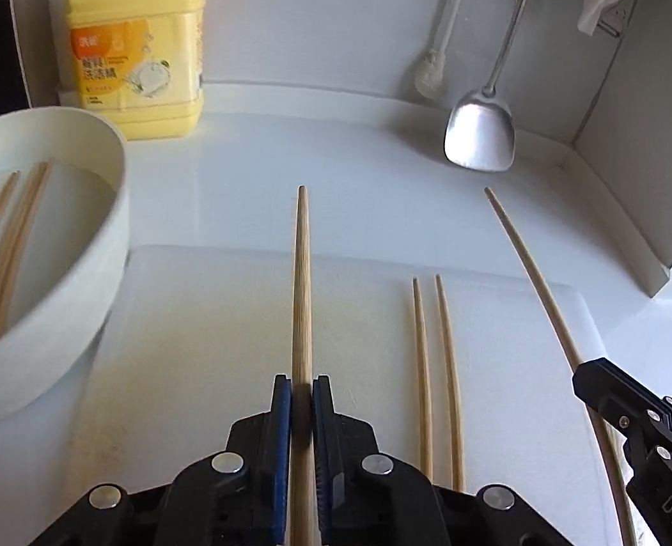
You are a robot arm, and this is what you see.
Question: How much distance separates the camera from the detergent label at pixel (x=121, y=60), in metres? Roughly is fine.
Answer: 0.29m

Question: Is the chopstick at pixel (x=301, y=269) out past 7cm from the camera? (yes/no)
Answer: yes

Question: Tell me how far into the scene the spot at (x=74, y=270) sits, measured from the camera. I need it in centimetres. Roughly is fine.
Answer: 16cm

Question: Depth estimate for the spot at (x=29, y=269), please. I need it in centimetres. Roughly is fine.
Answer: 21cm

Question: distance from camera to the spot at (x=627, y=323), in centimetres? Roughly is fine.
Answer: 34cm

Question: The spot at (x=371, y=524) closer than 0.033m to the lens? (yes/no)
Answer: no

